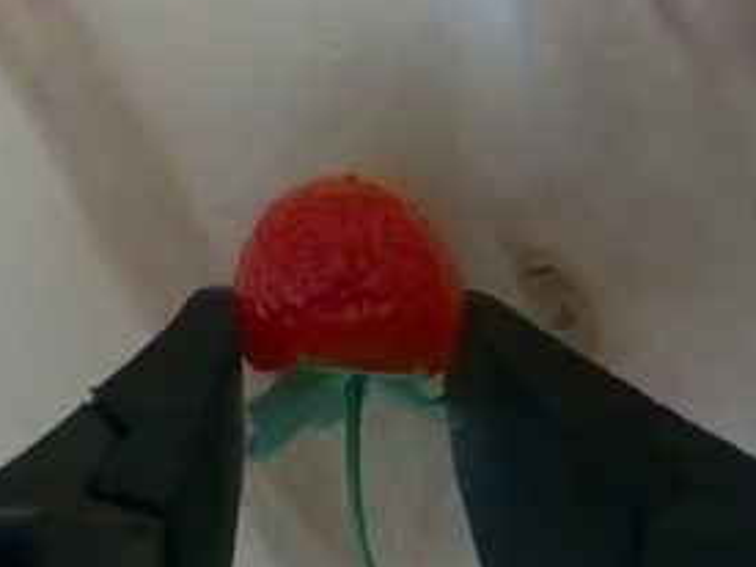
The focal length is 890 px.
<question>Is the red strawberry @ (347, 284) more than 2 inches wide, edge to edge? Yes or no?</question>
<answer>No.</answer>
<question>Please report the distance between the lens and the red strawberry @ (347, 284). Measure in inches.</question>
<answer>3.7 inches.</answer>
